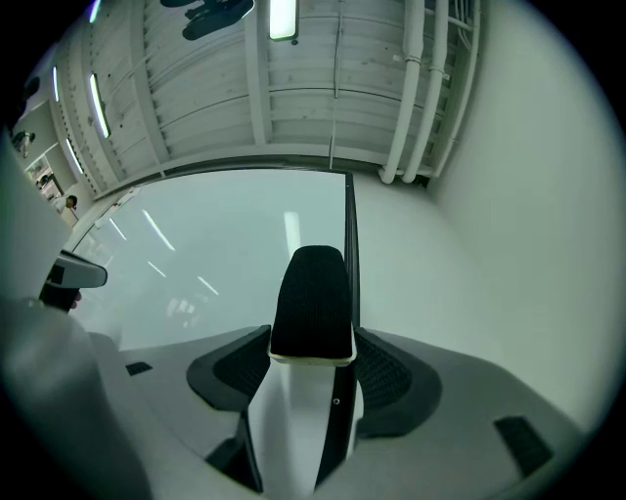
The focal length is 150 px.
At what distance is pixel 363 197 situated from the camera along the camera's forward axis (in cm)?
95.2

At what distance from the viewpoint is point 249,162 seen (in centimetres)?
136.0

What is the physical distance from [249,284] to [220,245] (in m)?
0.089

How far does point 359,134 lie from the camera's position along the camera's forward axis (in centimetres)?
113.5

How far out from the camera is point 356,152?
112.1 cm

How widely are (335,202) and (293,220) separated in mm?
98

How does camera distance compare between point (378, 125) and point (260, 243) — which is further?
point (378, 125)

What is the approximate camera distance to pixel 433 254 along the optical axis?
647 mm

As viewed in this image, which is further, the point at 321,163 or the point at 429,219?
the point at 321,163

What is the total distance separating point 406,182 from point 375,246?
84.8cm

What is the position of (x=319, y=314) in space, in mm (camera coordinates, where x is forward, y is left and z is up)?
(100, -4, -44)

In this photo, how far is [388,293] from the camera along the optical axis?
520mm

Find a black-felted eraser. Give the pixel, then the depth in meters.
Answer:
(314, 293), 0.111 meters

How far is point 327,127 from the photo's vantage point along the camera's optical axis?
114.0 centimetres

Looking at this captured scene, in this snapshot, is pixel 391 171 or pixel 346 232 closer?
pixel 346 232

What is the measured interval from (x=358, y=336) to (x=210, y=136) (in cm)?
218.8

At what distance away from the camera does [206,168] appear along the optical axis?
1.364 m

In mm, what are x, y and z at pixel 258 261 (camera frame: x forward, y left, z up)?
(186, 71, -11)
